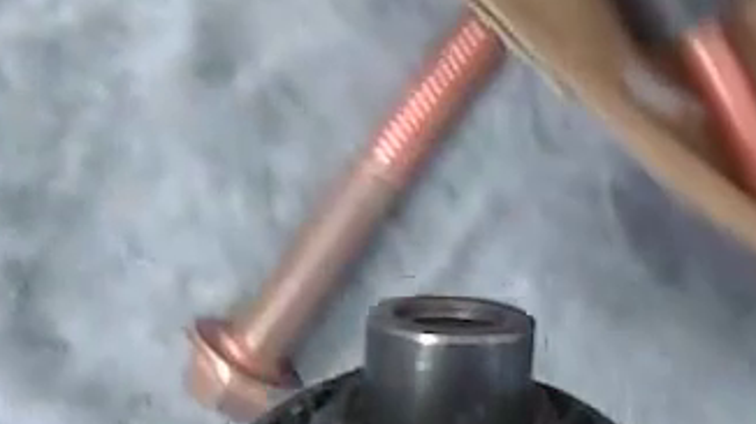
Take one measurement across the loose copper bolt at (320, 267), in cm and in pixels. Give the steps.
Real size ≈ 7.7 cm
Opposite edges: (203, 403), (504, 56)
Size in pixels = √((504 - 203)² + (403 - 56)²) = 459 px
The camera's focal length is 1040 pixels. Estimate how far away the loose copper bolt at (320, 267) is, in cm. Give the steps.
Distance = focal length × real size / size in pixels = 1040 × 7.7 / 459 = 17.4 cm
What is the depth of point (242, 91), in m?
0.169
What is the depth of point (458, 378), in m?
0.106
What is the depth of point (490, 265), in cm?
18.0
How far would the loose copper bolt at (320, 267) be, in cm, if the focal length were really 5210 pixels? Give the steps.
Distance = focal length × real size / size in pixels = 5210 × 7.7 / 459 = 87.4 cm
